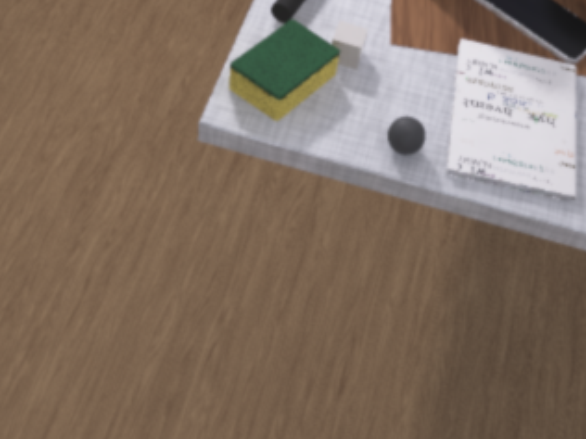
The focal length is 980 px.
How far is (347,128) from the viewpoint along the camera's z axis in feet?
3.421

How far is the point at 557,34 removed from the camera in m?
1.165

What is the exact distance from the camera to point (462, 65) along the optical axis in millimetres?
1108

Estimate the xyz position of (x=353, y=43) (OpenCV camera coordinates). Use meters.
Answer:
(0.067, -0.189, 1.076)

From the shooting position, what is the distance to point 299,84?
1024 mm

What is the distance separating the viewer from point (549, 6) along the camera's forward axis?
1195 millimetres

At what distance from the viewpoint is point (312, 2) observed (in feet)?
3.796

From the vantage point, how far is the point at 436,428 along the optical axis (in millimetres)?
1619

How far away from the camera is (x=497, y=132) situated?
3.448ft

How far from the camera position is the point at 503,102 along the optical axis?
3.543ft
